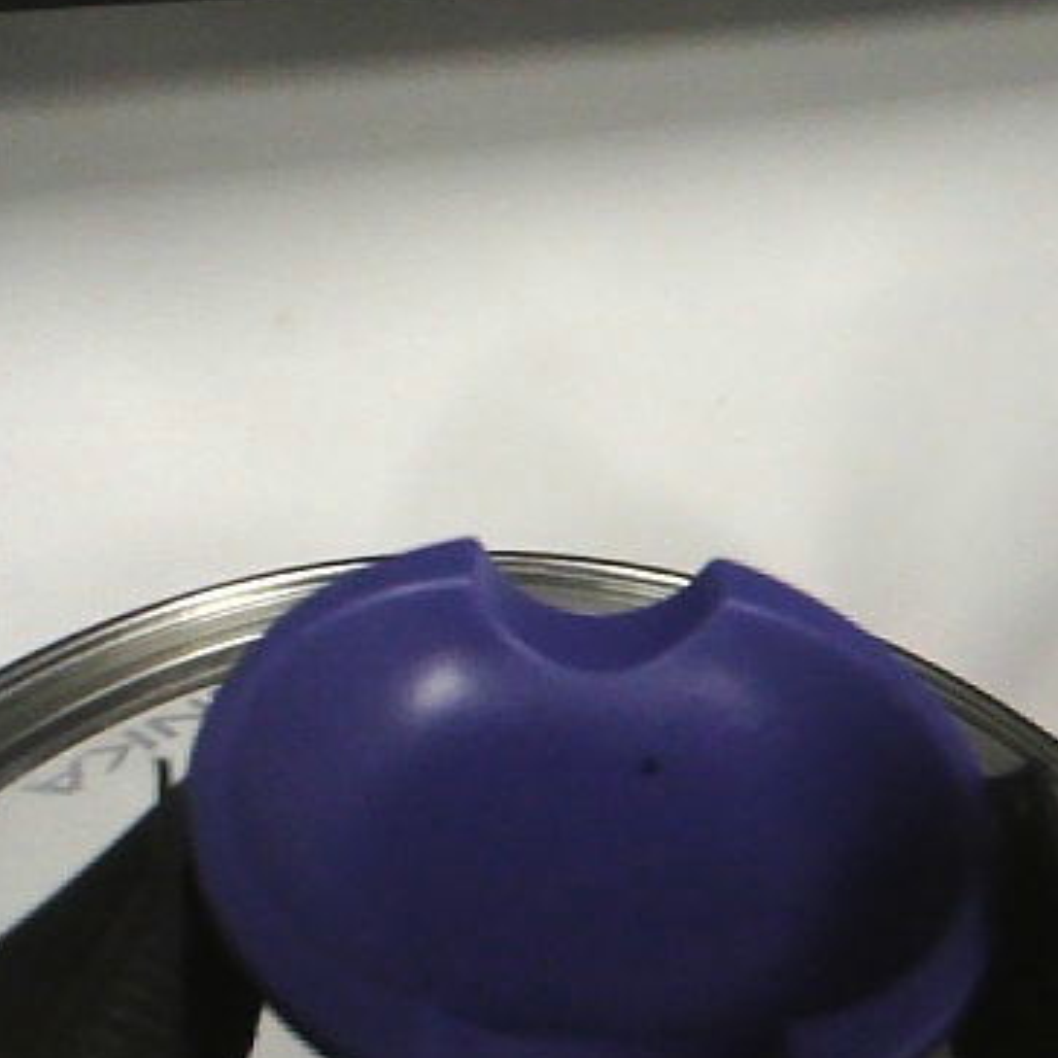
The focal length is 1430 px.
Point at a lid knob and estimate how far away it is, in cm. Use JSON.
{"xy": [593, 881], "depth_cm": 11.2}
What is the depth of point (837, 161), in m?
0.33
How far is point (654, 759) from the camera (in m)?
0.12
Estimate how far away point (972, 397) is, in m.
0.38
